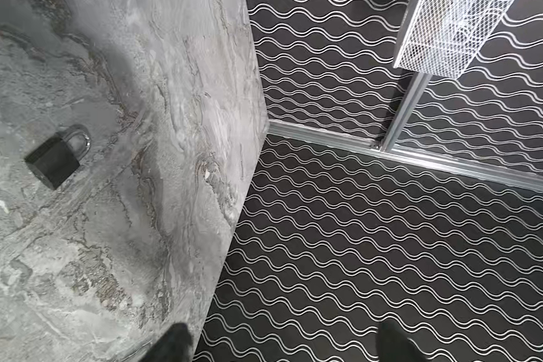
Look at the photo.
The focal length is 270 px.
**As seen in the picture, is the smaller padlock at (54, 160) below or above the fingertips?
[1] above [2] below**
[1] above

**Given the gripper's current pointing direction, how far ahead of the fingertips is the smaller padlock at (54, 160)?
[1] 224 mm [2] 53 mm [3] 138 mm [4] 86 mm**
[3] 138 mm

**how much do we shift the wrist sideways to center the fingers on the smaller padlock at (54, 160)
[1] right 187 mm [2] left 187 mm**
[2] left 187 mm

